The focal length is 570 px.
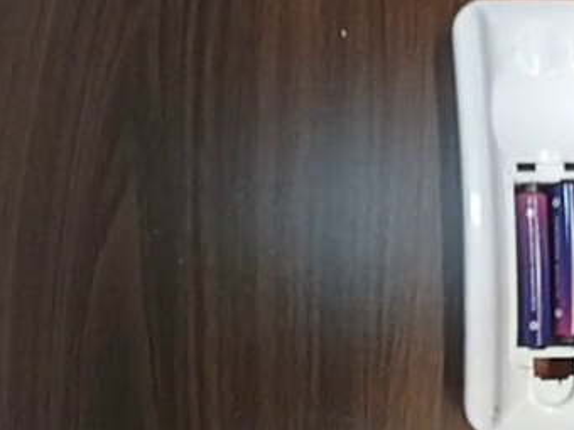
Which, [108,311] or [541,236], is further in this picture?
[108,311]

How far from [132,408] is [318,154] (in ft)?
0.366

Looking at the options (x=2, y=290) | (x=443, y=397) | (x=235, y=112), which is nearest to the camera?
(x=443, y=397)

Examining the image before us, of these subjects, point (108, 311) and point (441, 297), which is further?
point (108, 311)

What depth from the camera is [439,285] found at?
16.9 centimetres

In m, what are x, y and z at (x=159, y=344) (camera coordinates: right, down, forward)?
(-0.045, 0.045, 0.193)

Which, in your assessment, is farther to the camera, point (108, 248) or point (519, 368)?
point (108, 248)

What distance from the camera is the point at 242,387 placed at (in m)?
0.183

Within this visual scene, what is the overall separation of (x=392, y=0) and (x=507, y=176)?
0.252ft

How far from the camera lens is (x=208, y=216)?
193 millimetres

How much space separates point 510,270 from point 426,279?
0.031 m

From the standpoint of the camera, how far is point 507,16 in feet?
0.508

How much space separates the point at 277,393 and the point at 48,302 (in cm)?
9.8

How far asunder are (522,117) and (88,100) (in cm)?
15.9

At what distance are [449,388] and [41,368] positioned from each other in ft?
0.506

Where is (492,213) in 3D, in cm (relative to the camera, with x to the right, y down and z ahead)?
(5.6, -0.1, 14.9)

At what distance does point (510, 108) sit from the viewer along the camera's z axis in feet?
0.488

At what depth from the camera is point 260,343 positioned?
18.3 centimetres

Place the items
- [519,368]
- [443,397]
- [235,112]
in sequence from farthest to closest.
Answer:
[235,112]
[443,397]
[519,368]

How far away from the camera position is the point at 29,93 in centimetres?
22.4

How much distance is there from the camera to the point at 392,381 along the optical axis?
169 millimetres

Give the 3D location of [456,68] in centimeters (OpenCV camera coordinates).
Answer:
(5.0, -4.5, 16.2)

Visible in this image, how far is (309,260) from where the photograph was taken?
0.181 m
